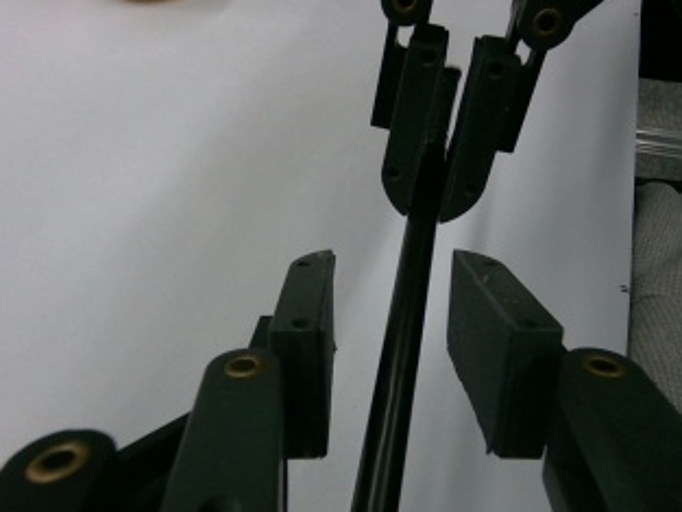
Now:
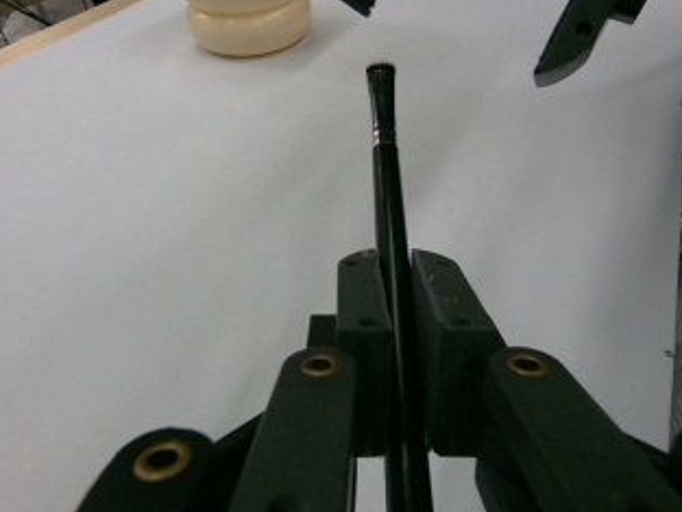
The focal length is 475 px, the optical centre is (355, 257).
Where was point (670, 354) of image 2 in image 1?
[624, 288]
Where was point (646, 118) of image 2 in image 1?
[598, 34]
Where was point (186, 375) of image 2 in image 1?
[103, 366]
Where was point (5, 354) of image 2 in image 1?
out of view
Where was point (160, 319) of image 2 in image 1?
[72, 305]
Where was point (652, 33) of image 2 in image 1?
out of view
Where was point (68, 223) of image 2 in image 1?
out of view
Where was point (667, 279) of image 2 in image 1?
[623, 209]
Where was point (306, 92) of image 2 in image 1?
[228, 34]
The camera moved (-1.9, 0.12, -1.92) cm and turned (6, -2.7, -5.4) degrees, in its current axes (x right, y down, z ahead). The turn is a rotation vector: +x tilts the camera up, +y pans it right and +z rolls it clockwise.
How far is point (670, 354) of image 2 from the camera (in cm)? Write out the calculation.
In image 1: (624, 288)
Lens distortion: small
Corrected for the turn = (624, 288) rotated by (-6, 2.7, 5.4) degrees = (652, 368)
Disparity in x = 652 − 670 = -18 px
Pixels from centre = 652 − 355 = 297 px
Depth = (focal length × move right − pixels from centre × move ahead) ÷ disparity = (475 × (-1.9) − 297 × (-1.92)) ÷ (-18) = (-902.5 − (-570.24)) ÷ (-18) = -332.26 ÷ (-18) = 18.5 cm
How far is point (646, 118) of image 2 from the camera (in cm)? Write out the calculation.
In image 1: (598, 34)
Lens distortion: small
Corrected for the turn = (598, 34) rotated by (-6, 2.7, 5.4) degrees = (634, 111)
Disparity in x = 634 − 646 = -12 px
Pixels from centre = 634 − 355 = 279 px
Depth = (focal length × move right − pixels from centre × move ahead) ÷ disparity = (475 × (-1.9) − 279 × (-1.92)) ÷ (-12) = (-902.5 − (-535.68)) ÷ (-12) = -366.82 ÷ (-12) = 30.6 cm
